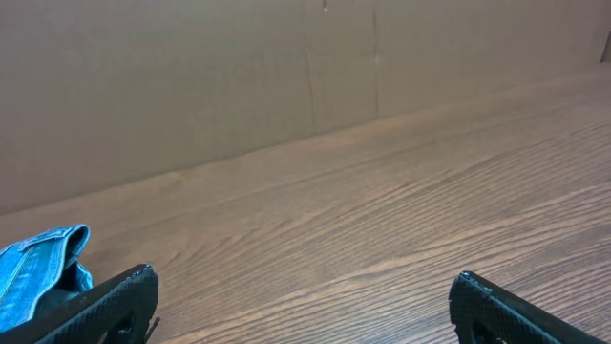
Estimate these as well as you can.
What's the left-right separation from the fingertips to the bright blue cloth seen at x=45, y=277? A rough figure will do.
From here, 9 inches to the left.
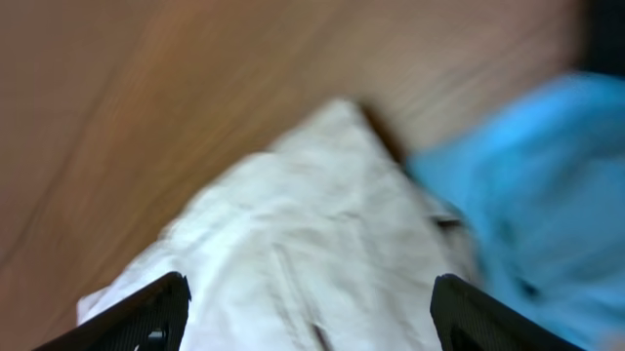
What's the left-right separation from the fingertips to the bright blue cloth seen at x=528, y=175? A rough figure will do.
From here, 5 inches to the right.
